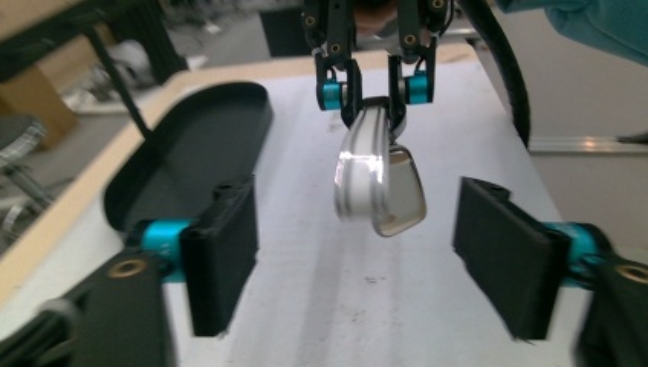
What distance is the spot at pixel x=373, y=83 from the camera at? Use cm. Roughly is fine. Reply in plain English.
Estimated at 51 centimetres.

how about the spot at pixel x=292, y=302, is it farther than 10 centimetres from the camera
Answer yes or no.
Yes

what is distance between the spot at pixel x=220, y=288 and the spot at pixel x=292, y=302
Use cm. Roughly is fine. Reply in plain English.
Around 21 centimetres, point to point.

How far into the scene is the spot at pixel x=55, y=115, counting from the camera? Use cm. Roughly is fine. Reply in plain English.
I'd say 183 centimetres.

distance from the spot at pixel x=55, y=115 to the spot at pixel x=83, y=156? Use cm. Roughly is fine. Reply in plain English.
About 35 centimetres apart.

Work out how far the spot at pixel x=83, y=156 is from the camera's viewpoint. Use cm. Roughly is fine. Reply in plain English.
The spot at pixel x=83, y=156 sits about 172 centimetres away.

Which has more distance from the camera: the spot at pixel x=116, y=243 or the spot at pixel x=220, y=288? Reply in plain English.
the spot at pixel x=116, y=243

